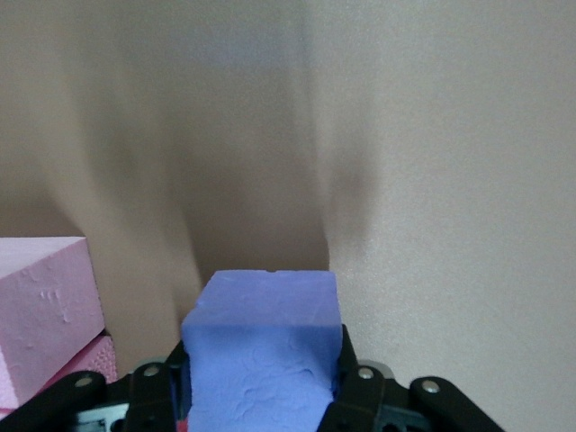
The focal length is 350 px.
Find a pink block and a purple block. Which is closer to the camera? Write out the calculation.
Pink block: pixel (50, 310), depth ≈ 17.3 cm
Purple block: pixel (263, 330), depth ≈ 12.1 cm
Compare the depths: 12.1 < 17.3
Closer: purple block
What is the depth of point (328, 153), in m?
0.171
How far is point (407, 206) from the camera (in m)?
0.176
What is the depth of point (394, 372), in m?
0.205
